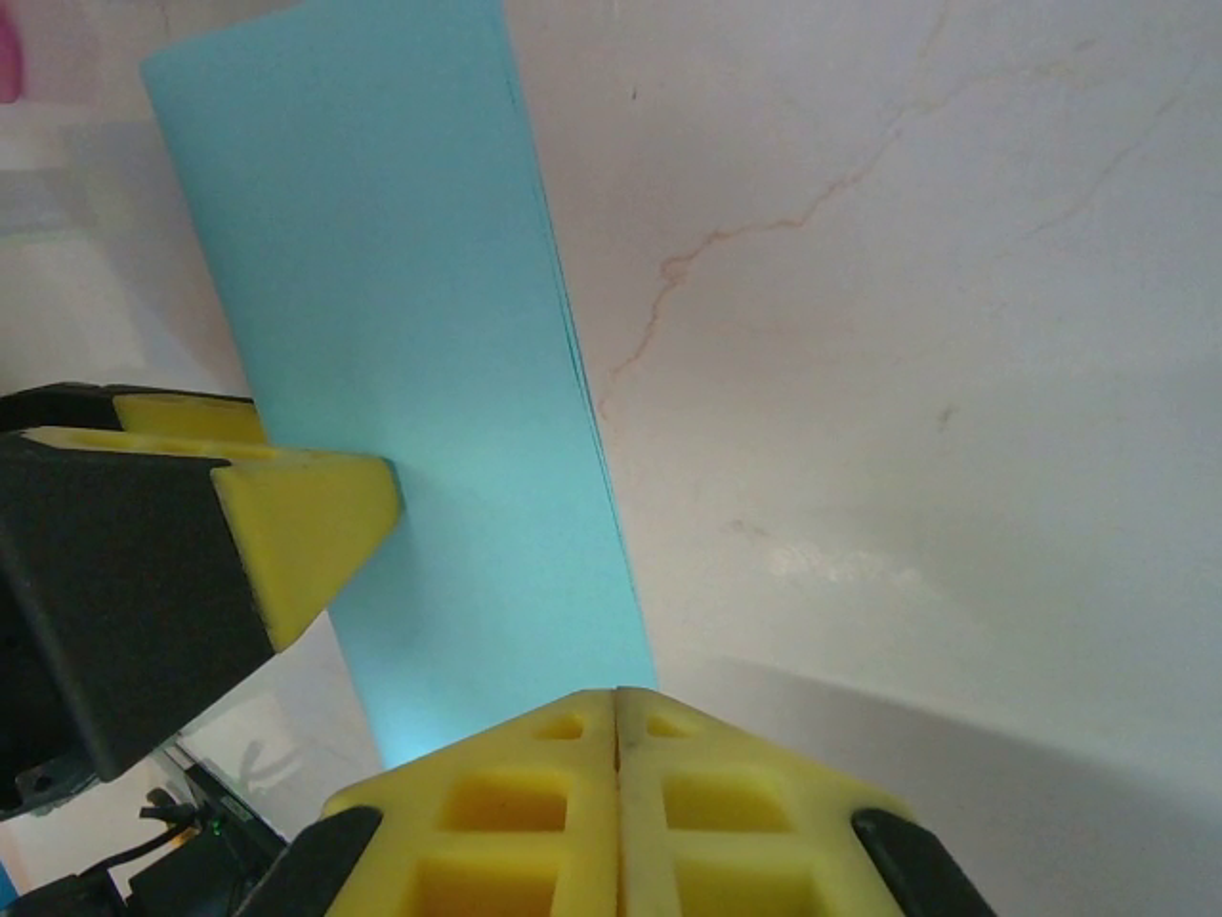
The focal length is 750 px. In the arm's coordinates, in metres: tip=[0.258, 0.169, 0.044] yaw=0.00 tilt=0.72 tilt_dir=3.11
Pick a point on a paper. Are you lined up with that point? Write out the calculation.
Paper: pixel (422, 383)
Going straight down, the gripper lands at: (762, 603)
Offset right in the image ≈ -0.084 m
Offset up in the image ≈ 0.017 m
Image right, in the arm's axes = (cos(yaw), sin(yaw)) = (cos(0.00), sin(0.00)) = (1.000, 0.000)
Image up, in the arm's axes = (-sin(yaw), cos(yaw)) = (0.000, 1.000)
Move = offset right * image right + offset up * image up = -0.084 * (1.000, 0.000) + 0.017 * (0.000, 1.000) = (-0.084, 0.017) m
Target = tip + move = (0.258, 0.169) + (-0.084, 0.017) = (0.174, 0.186) m
Distance to move = sqrt((-0.084)^2 + 0.017^2) = 0.086 m
Lined up (within 0.02 m)? 0.086 >= 0.02, so no
